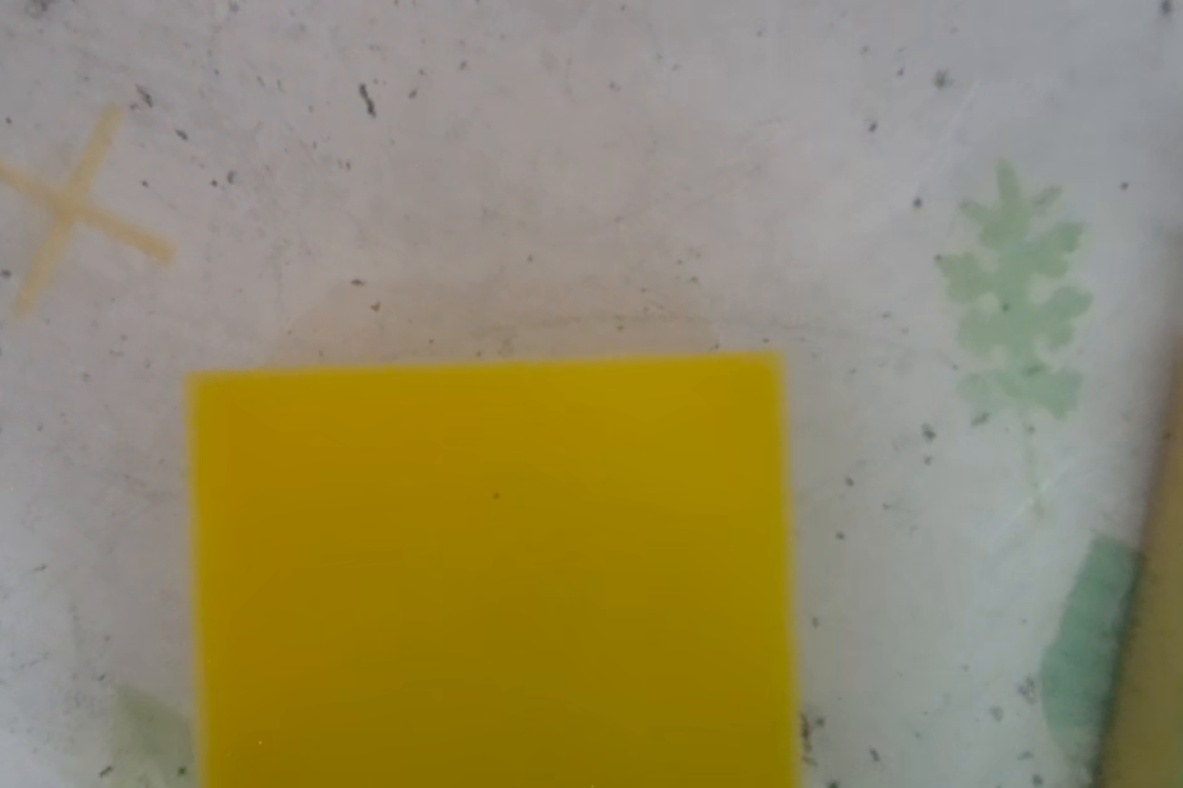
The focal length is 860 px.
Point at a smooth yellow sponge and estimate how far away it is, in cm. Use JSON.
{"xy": [494, 546], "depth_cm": 10.2}
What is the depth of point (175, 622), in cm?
12.6
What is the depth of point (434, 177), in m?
0.128
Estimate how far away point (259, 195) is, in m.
0.128
